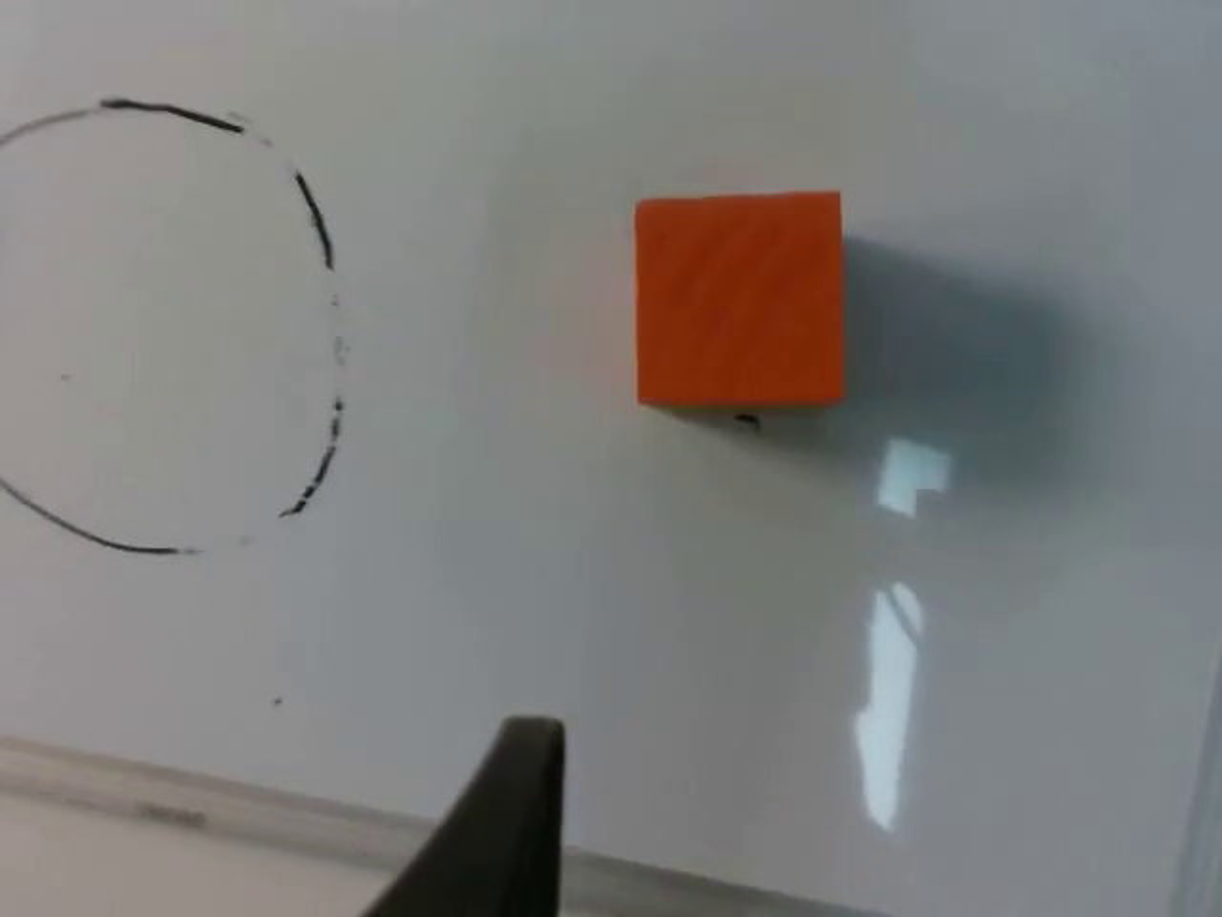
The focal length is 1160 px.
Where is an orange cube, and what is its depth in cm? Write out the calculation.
Position in the image: (739, 295)
Endpoints: (637, 307), (845, 303)
Apparent span = √((845 − 637)² + (307 − 303)²) = 208 px
True span ≈ 4.7 cm
Distance = focal length × true span / apparent span = 1160 × 4.7 / 208 = 26.2 cm
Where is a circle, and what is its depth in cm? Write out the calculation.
Position in the image: (174, 325)
Endpoints: (172, 106), (172, 554)
Apparent span = 554 − 106 = 448 px
True span ≈ 13.1 cm
Distance = focal length × true span / apparent span = 1160 × 13.1 / 448 = 33.9 cm
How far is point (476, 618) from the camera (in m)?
0.33
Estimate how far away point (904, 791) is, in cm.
32.1
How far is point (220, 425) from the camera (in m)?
0.34
